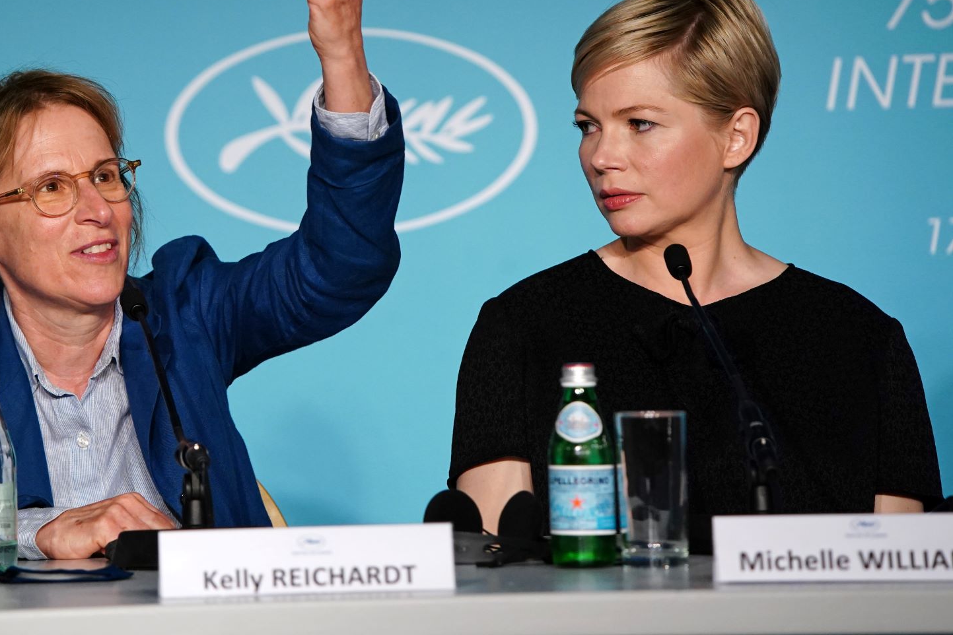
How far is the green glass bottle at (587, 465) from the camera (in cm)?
463.5
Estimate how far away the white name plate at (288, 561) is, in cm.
448.4
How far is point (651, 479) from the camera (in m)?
4.621
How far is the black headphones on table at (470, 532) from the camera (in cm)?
473.9
